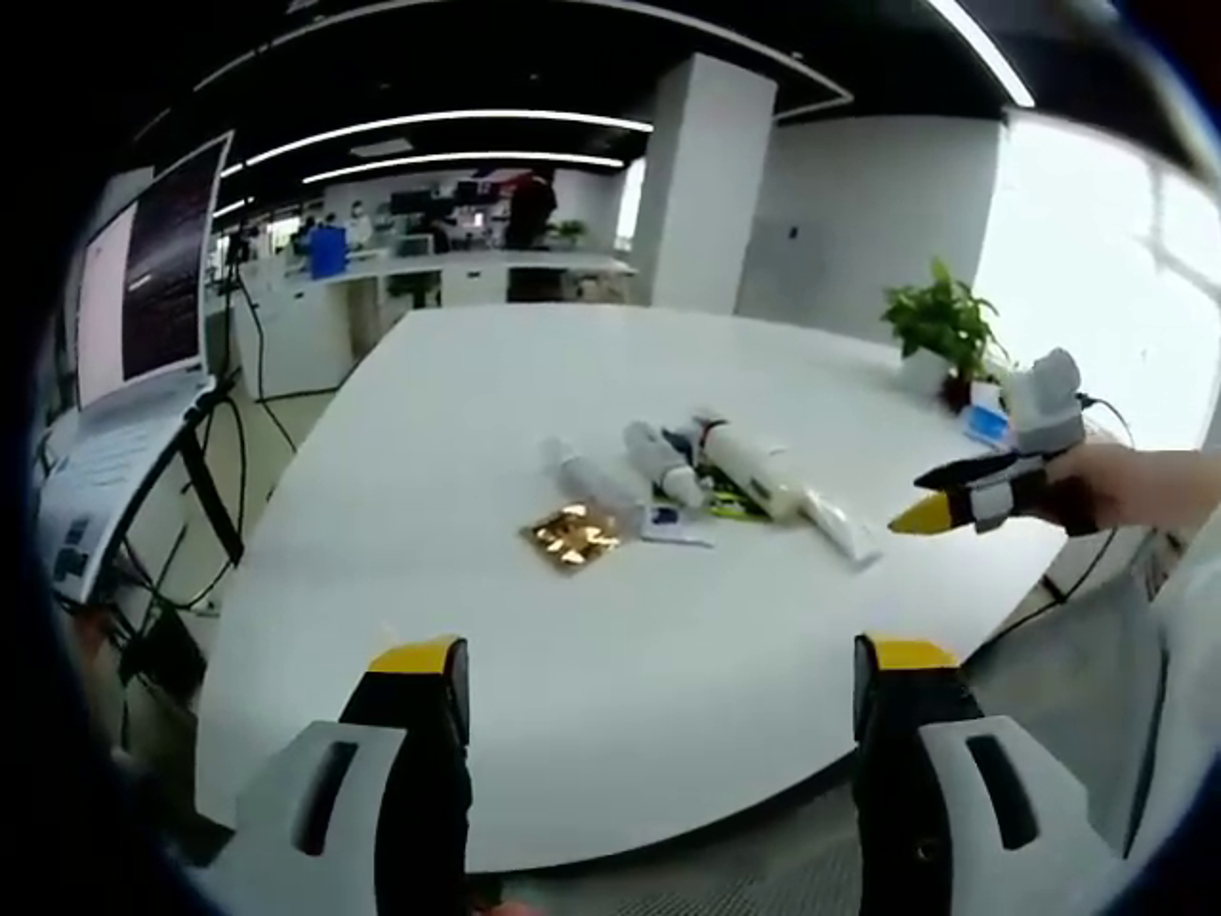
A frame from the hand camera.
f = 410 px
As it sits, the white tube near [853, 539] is 2.2 centimeters tall.
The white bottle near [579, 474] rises 2.7 centimeters from the table.
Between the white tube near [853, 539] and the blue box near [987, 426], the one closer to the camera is the white tube.
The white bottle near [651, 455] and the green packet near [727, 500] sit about 8.7 centimeters from each other.
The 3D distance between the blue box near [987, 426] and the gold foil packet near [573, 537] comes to 93.7 centimeters.
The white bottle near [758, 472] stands 4.3 centimeters high.
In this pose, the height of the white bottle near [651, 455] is 3.5 centimeters.
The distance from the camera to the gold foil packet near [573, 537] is 31.9 centimeters.
